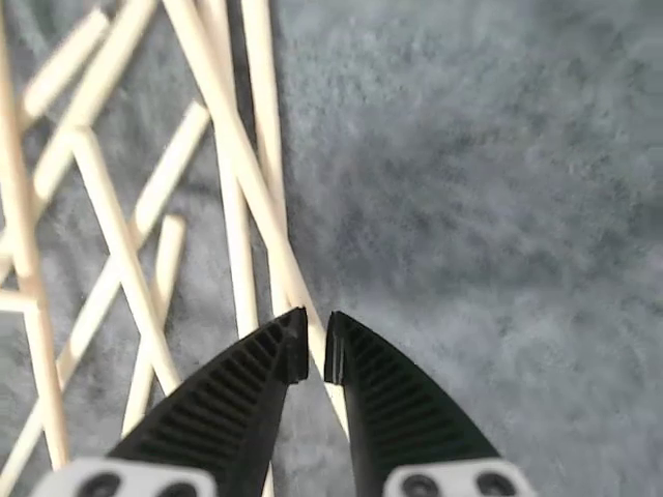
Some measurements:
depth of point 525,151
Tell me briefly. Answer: From where the picture was taken, point 525,151 is about 0.119 meters away.
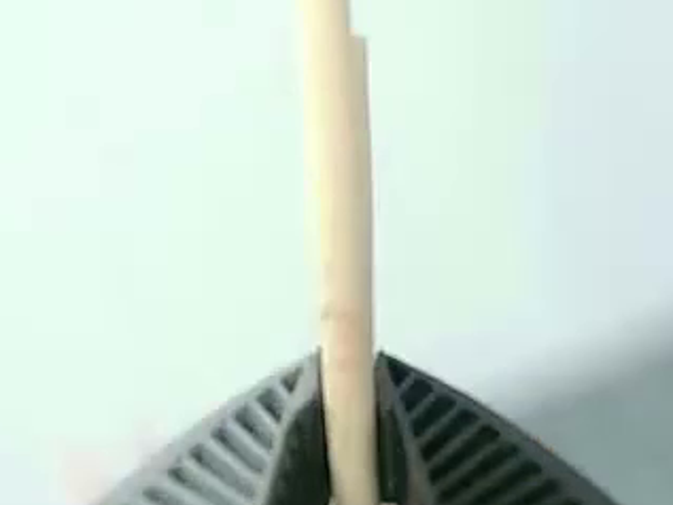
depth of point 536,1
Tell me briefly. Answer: From where the picture was taken, point 536,1 is about 0.467 meters away.
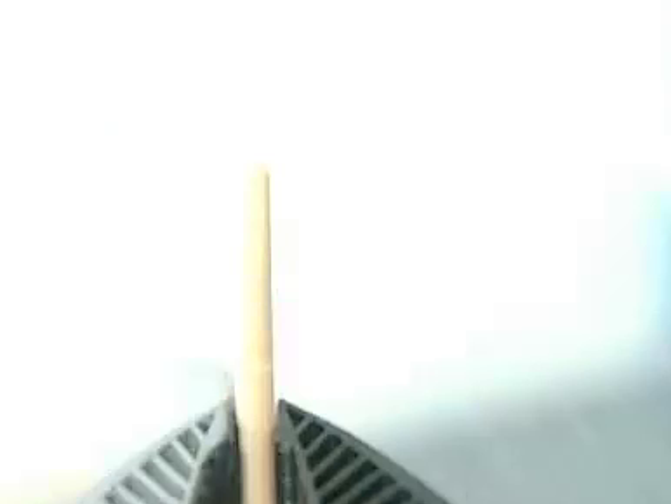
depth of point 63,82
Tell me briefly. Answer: From where the picture was taken, point 63,82 is about 0.441 meters away.
